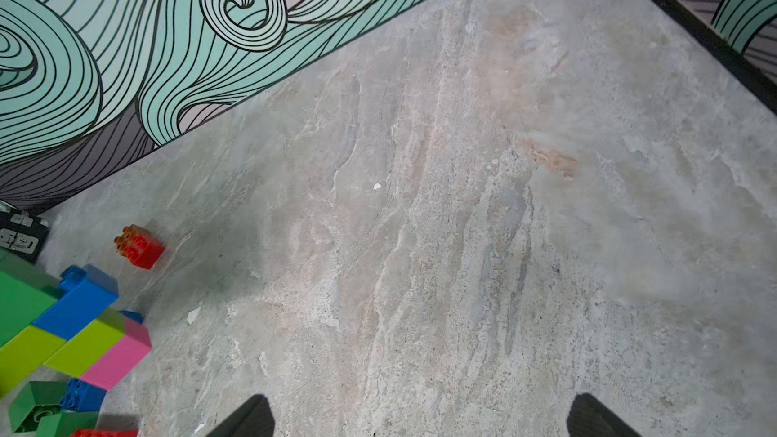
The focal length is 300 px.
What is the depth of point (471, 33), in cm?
37.6
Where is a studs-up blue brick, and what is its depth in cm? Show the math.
Pixel: (82, 400)
Endpoints: (66, 392), (100, 406)
Apparent span = sqrt((100 - 66)**2 + (406 - 392)**2) = 37 px
Physical span ~ 3.9 cm
Depth = focal length * physical span / apparent span = 300 * 3.9 / 37 = 31.6 cm
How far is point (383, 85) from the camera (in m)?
0.39
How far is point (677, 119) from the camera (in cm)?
25.8
